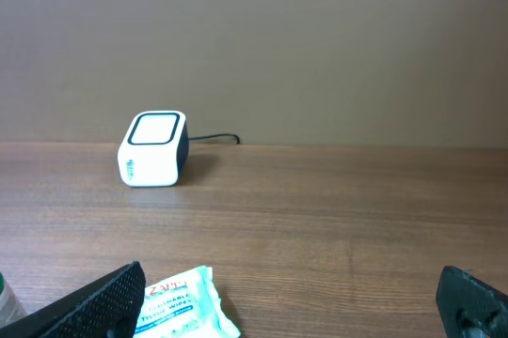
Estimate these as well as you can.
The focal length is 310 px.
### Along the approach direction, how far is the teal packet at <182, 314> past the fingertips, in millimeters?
~102 mm.

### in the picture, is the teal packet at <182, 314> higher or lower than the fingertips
Lower.

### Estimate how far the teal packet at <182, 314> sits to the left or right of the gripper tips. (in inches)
Left by 3.5 in.

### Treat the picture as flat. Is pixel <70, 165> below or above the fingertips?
Above.

